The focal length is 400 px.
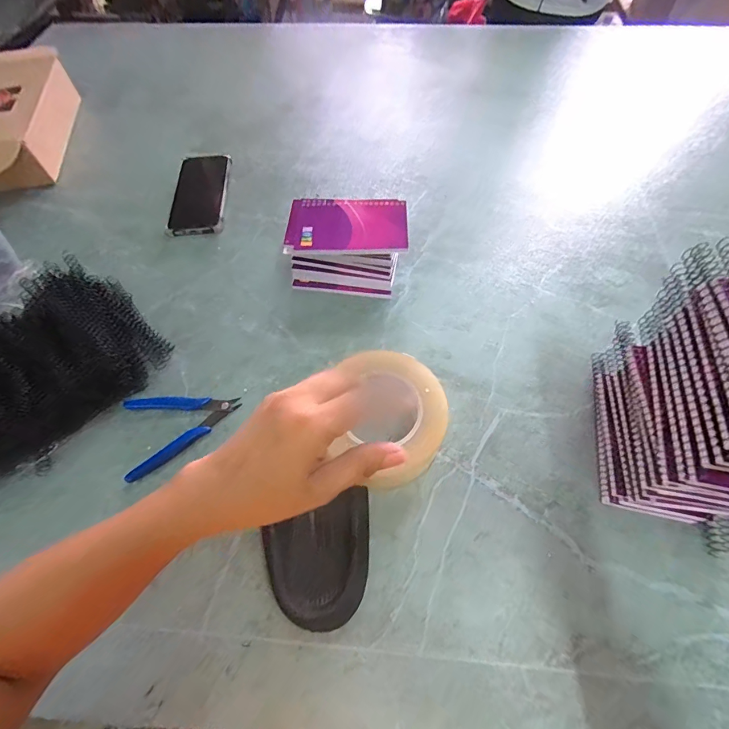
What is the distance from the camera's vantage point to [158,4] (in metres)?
2.07

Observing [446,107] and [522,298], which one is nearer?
[522,298]

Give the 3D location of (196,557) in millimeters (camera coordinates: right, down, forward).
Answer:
(-159, 182, 376)

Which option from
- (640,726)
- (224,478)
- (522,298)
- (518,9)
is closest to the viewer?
(224,478)

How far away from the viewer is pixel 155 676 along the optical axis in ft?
1.09

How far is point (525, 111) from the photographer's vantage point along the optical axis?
787mm

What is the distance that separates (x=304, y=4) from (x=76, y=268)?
6.133ft

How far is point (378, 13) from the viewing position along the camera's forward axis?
6.380 ft

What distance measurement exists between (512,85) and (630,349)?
75.1 centimetres

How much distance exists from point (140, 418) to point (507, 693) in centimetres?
43.4

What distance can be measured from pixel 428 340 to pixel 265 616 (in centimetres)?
32.8

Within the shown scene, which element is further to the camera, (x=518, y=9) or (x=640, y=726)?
(x=518, y=9)

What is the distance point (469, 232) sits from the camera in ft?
1.89

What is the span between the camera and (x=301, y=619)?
336 millimetres

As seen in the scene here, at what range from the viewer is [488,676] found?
0.32m

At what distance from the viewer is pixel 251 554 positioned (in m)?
0.37

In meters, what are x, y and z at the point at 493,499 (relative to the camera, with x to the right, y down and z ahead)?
(0.126, 0.132, 0.390)

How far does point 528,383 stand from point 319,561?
291 mm

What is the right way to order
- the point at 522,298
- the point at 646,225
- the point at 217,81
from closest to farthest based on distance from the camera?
1. the point at 522,298
2. the point at 646,225
3. the point at 217,81

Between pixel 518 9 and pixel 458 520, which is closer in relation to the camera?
pixel 458 520

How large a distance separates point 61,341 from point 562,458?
1.952 feet

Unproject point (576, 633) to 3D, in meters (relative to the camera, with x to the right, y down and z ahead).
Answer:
(0.178, 0.226, 0.334)

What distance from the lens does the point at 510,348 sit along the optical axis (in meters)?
0.47
